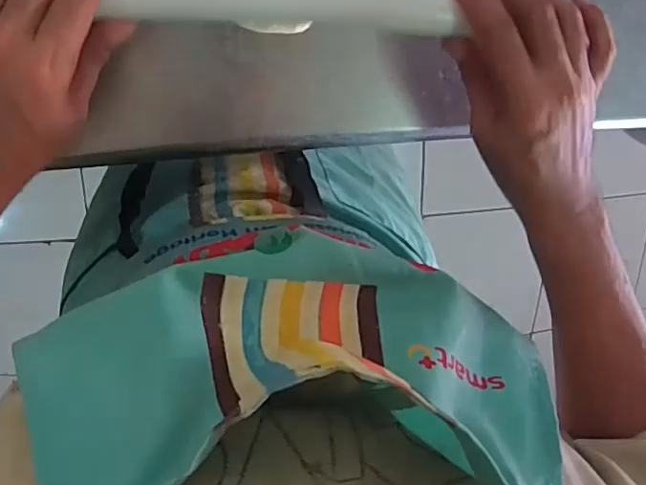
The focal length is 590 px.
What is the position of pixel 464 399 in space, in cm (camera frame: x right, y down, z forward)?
(6.8, 7.3, 26.3)

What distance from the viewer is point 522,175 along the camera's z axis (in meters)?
0.331

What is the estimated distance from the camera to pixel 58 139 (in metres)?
0.280

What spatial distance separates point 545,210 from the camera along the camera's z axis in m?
0.334

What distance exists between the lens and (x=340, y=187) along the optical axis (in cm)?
52.2

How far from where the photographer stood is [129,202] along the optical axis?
0.463 m

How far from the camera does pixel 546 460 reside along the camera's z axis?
0.239m

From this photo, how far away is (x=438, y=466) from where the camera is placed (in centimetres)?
23.6

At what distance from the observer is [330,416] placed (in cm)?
25.4

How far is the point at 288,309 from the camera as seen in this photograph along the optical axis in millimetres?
299
